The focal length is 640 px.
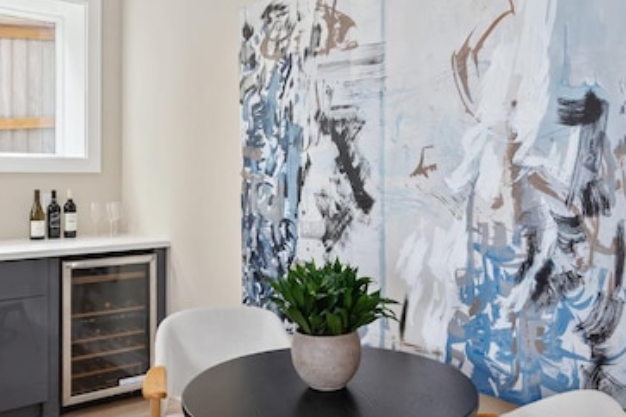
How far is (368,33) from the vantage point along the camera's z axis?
7.92 ft

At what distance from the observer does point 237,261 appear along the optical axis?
3.19m

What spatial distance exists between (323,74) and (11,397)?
223 centimetres

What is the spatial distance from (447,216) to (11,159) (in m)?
2.69

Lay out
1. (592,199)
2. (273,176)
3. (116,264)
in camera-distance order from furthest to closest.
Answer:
(116,264), (273,176), (592,199)

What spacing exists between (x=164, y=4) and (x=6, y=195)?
4.72 feet

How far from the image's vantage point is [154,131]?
12.5 feet

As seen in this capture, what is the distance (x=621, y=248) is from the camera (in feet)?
5.66

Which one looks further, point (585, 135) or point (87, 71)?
point (87, 71)

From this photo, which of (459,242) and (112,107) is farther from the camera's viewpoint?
(112,107)

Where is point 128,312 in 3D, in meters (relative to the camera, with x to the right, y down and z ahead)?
(-1.06, 0.60, 3.65)

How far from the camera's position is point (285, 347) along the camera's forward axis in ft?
7.69

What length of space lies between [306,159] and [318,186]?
0.14m

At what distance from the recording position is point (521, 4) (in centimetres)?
193

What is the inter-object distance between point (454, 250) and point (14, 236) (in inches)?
108

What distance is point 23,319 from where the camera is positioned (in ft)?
10.5

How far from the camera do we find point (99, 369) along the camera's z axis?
353 centimetres

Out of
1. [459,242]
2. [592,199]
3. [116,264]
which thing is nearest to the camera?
[592,199]

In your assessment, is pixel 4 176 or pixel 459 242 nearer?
pixel 459 242

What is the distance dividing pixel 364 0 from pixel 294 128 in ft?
1.99

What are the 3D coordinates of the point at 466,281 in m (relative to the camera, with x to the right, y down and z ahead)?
(0.50, 0.24, 2.09)

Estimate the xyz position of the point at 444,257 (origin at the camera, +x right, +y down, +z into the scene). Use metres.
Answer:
(0.44, 0.17, 2.16)

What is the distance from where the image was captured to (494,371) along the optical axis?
6.61 ft
